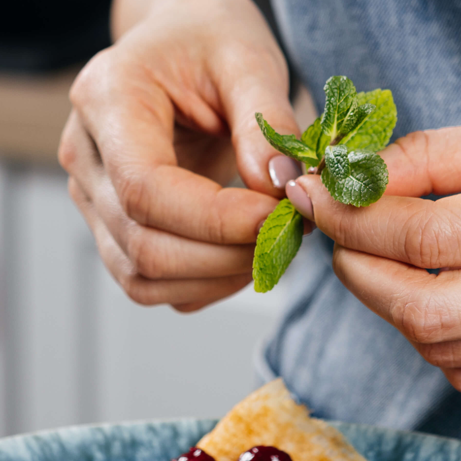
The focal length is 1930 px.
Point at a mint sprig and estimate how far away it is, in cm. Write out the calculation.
Location: (337, 165)
Edge pixels: (254, 288), (376, 92)
Size in the image = sqrt((376 - 254)^2 + (288 - 92)^2) = 231 px
Real size ≈ 8.0 cm
Depth = focal length * real size / size in the image = 1930 * 8.0 / 231 = 66.8 cm
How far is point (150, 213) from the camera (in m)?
0.719
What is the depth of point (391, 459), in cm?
73.0
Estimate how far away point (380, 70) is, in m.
0.861
